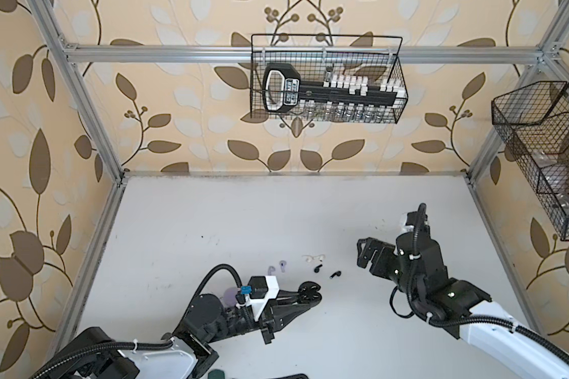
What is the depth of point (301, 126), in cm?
112.1
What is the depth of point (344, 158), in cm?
122.0
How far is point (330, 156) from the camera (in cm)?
121.8
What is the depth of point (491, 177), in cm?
119.0
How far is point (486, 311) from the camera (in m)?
0.551
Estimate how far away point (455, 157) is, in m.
1.211
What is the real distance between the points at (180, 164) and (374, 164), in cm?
64.5
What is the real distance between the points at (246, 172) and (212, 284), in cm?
58.6
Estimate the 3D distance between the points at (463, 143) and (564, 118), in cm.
32.8
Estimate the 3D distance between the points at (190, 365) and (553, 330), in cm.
87.2
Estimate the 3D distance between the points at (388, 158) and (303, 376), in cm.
72.7
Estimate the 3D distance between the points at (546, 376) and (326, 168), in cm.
87.4
